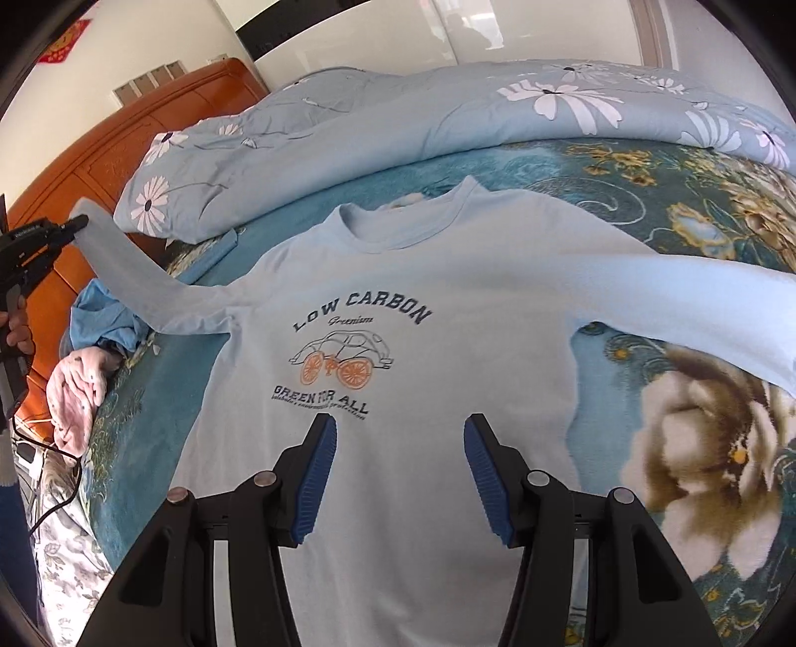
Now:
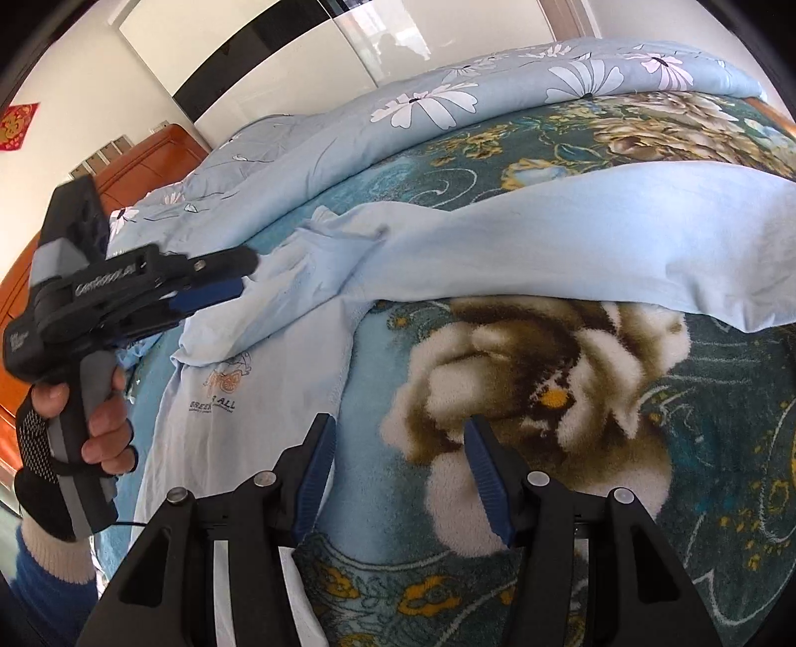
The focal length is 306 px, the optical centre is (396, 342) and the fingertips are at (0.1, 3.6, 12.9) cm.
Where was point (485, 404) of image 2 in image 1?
[703, 457]
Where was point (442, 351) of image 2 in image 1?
[669, 399]
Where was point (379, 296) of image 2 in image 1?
[599, 319]
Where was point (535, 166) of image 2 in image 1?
[694, 217]
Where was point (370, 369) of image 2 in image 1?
[600, 404]
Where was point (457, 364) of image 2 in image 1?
[682, 415]
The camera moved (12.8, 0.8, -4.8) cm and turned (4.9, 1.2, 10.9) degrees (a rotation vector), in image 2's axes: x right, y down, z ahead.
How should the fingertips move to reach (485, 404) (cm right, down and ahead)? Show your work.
Match in image 1: (703, 457)
Lens distortion: too large to triangulate
Depth by eye ≈ 13.5 cm
Right of the camera ≈ 4.1 cm
Down from the camera ≈ 2.9 cm
From the fingertips = (right, down, depth) − fingertips = (4.1, 2.9, 13.5) − (0.1, 3.6, 12.9) = (4.0, -0.7, 0.6) cm
If I closed now, would that point be between the fingertips? maybe
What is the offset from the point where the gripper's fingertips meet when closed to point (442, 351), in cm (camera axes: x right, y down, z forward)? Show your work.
Match in image 1: (669, 399)
Lens distortion: too large to triangulate
Depth by eye ≈ 16.5 cm
Right of the camera = (x − centre x) × depth / focal length = (442 − 396) × 16.5 / 306 = 2.5 cm
Down from the camera = (y − centre y) × depth / focal length = (351 − 342) × 16.5 / 306 = 0.5 cm
From the fingertips = (right, down, depth) − fingertips = (2.5, 0.5, 16.5) − (0.1, 3.6, 12.9) = (2.4, -3.1, 3.6) cm
If I closed now, would that point be between the fingertips? no
